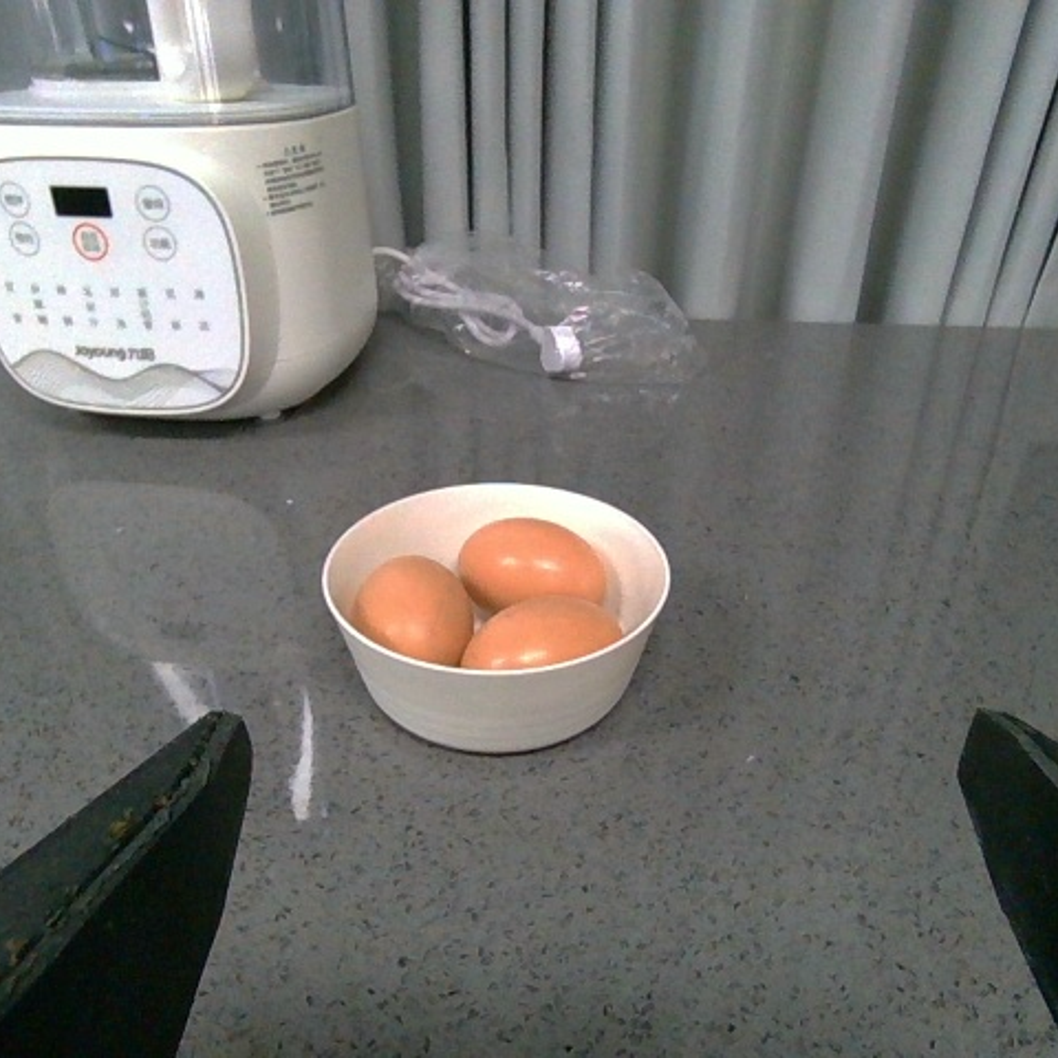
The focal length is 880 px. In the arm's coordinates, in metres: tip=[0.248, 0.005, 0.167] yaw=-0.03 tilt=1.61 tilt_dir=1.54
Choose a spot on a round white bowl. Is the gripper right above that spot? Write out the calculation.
Round white bowl: at (497, 691)
Where the gripper would land: below the picture
Offset right in the picture ≈ -0.016 m
Offset up in the picture ≈ 0.134 m
Picture right, in the arm's axes = (cos(yaw), sin(yaw)) = (cos(-0.03), sin(-0.03)) = (1.000, -0.030)
Picture up, in the arm's axes = (-sin(yaw), cos(yaw)) = (0.030, 1.000)
Move = offset right × picture right + offset up × picture up = -0.016 × (1.000, -0.030) + 0.134 × (0.030, 1.000) = (-0.012, 0.134) m
New position = tip + move = (0.248, 0.005) + (-0.012, 0.134) = (0.236, 0.139) m
Length of the move = √((-0.012)² + 0.134²) = 0.135 m
Lined up (within 0.02 m)? 0.135 ≥ 0.02, so no
